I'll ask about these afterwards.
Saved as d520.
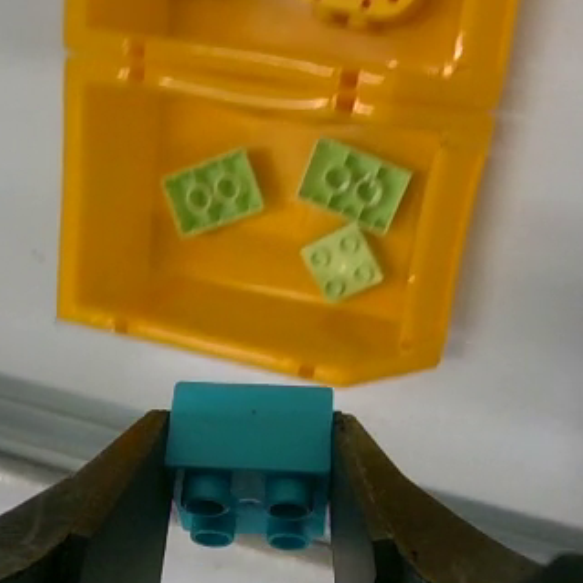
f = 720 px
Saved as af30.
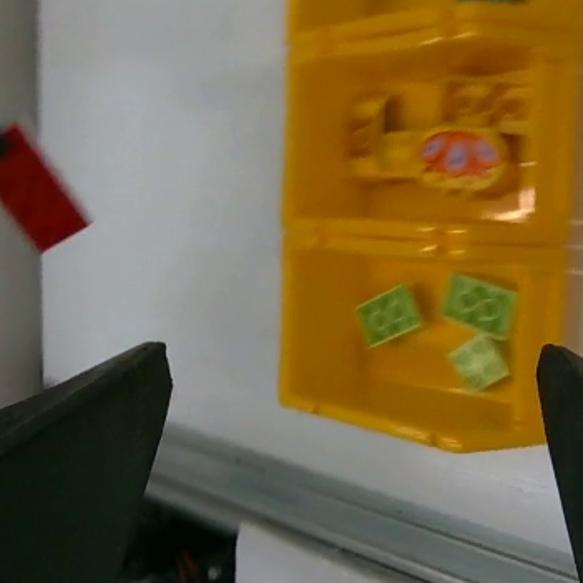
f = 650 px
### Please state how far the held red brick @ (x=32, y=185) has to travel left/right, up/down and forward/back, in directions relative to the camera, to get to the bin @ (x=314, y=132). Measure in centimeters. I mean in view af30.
13.2 centimetres to the right, 5.1 centimetres up, 11.5 centimetres forward

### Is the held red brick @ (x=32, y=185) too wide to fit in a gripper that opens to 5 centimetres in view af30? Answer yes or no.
no

